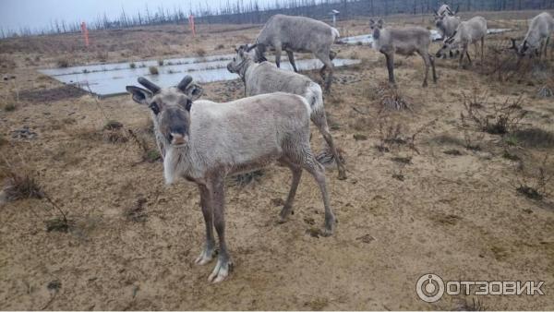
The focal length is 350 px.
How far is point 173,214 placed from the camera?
5.30 meters

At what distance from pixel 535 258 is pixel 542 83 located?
9718 millimetres

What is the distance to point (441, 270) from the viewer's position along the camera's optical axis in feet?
13.1

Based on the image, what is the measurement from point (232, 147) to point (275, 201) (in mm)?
1826

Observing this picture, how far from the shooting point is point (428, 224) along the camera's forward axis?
4.81 meters

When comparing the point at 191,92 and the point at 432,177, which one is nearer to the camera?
the point at 191,92

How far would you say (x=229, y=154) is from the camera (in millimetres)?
4000

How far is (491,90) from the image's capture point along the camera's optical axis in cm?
1090

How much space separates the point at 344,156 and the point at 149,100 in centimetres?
424

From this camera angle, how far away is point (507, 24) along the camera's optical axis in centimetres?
2898

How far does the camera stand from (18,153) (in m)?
7.13

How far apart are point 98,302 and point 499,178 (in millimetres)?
6123

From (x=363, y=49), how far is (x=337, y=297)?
1770 centimetres

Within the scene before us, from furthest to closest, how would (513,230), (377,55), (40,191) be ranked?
(377,55), (40,191), (513,230)

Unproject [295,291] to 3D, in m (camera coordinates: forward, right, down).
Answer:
(3.80, 0.19, 1.46)

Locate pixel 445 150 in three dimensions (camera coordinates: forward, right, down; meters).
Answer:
(6.98, 3.33, -0.10)

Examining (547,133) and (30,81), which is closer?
(547,133)

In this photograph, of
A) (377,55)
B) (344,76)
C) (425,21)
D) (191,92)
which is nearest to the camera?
(191,92)

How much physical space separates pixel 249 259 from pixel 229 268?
291mm

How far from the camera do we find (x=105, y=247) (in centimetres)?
459

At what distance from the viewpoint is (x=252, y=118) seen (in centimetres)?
427

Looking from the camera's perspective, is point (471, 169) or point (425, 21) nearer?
point (471, 169)

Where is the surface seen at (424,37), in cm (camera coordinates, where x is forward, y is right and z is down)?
(1161, 484, -390)
